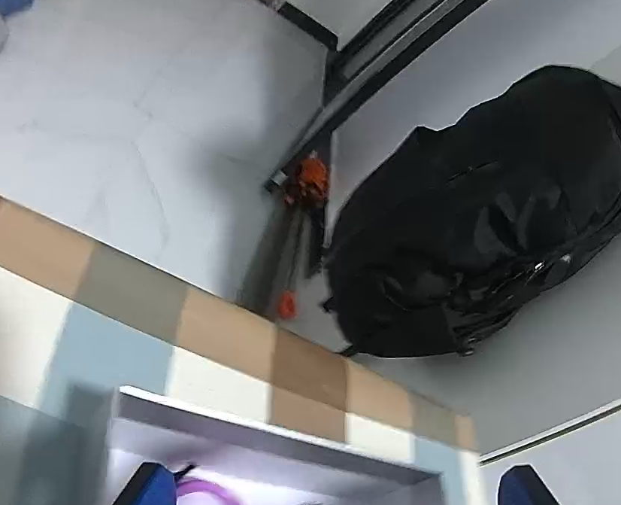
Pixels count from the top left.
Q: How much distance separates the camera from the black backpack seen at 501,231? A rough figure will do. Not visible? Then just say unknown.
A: 44 cm
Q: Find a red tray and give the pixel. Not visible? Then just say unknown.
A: unknown
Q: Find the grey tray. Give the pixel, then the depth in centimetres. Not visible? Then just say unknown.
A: 276,434, 18 cm
